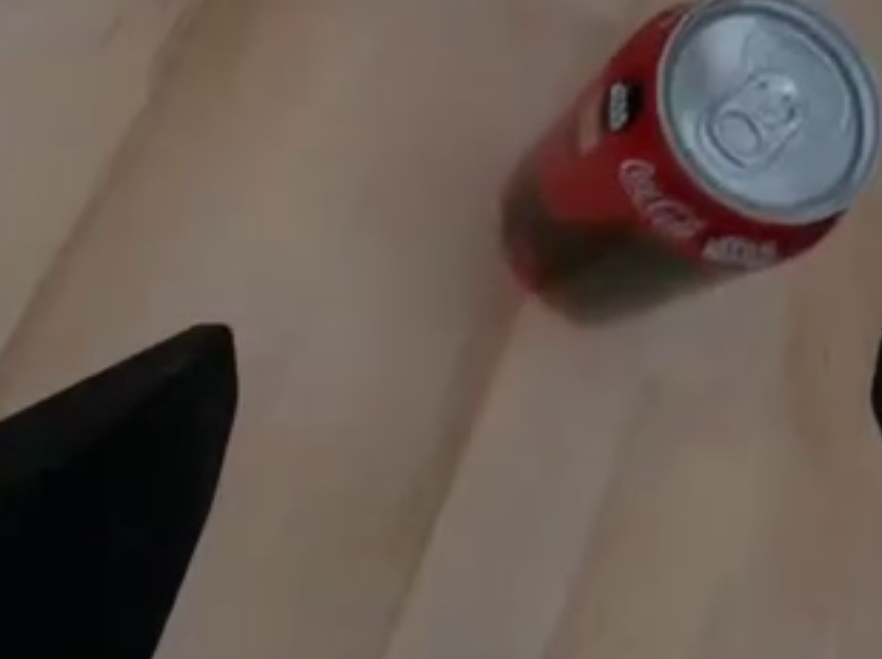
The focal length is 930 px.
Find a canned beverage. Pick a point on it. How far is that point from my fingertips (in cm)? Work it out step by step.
Where the fingertips would meet: pixel (565, 375), depth ≈ 11.0 cm
Canned beverage: pixel (697, 166), depth ≈ 19.5 cm
Ahead = object depth - fingertip depth = 19.5 - 11.0 = 8.5 cm
Right of the fingertips ≈ 3.6 cm
Down from the fingertips ≈ -2.9 cm
Distance = √(ahead² + right² + down²) = √(8.5² + 3.6² + (-2.9)²) = 9.7 cm
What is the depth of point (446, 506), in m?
0.285
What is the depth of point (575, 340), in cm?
30.7
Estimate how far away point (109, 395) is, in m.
0.083
